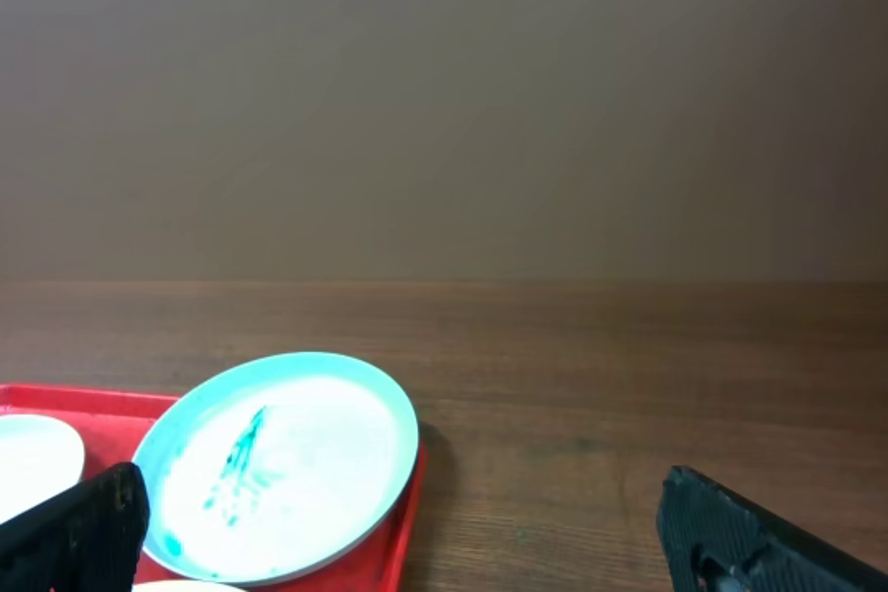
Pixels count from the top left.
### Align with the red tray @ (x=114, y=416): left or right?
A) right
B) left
B)

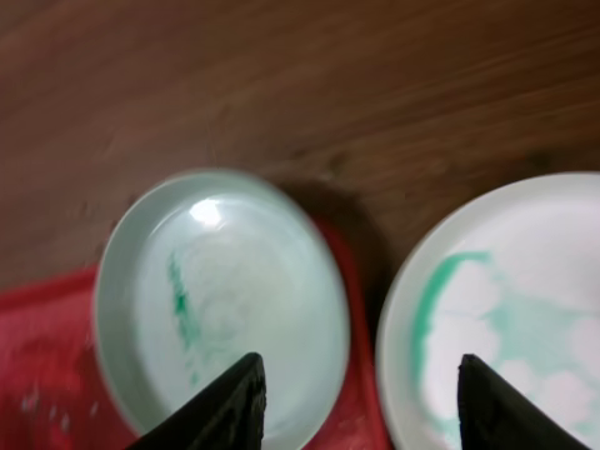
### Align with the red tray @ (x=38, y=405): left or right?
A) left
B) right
A)

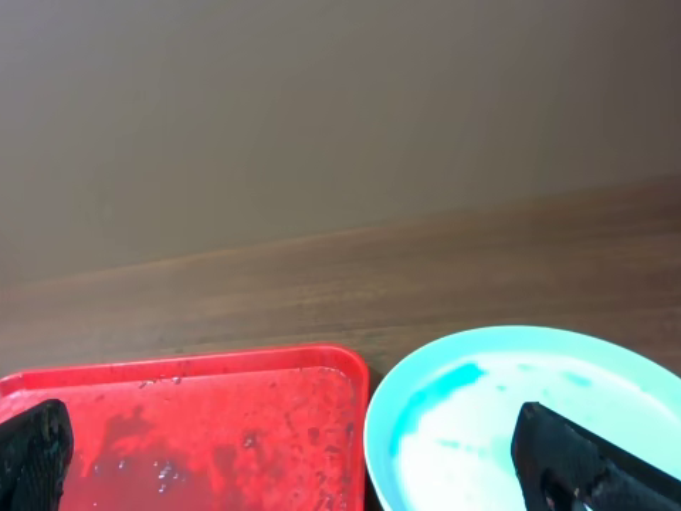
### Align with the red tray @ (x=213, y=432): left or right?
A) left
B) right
A)

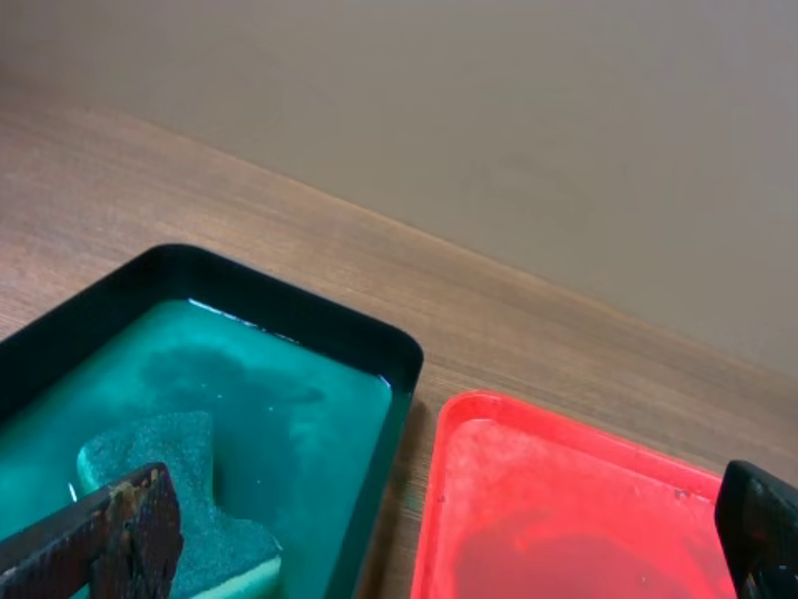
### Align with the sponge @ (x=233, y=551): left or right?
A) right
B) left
B)

